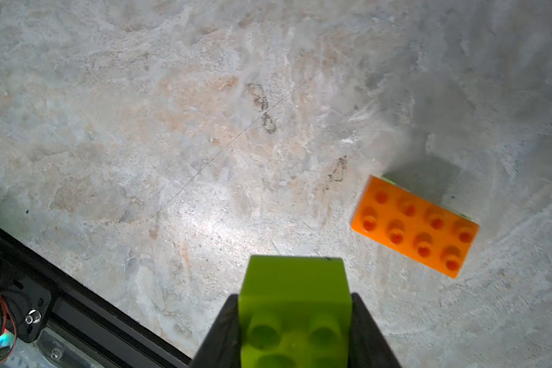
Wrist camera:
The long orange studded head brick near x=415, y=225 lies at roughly 151 mm from the camera.
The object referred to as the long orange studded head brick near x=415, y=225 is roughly 64 mm long.
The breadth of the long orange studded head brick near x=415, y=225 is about 31 mm.
